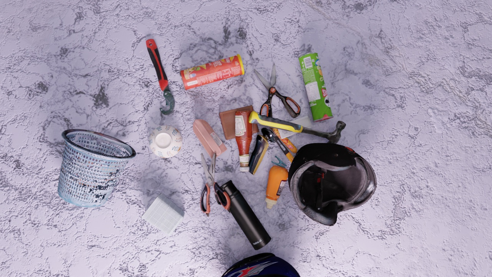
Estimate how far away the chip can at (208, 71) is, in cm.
121.1
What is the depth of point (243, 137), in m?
1.160
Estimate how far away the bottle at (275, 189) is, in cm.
121.1
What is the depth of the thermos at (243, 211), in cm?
120.2
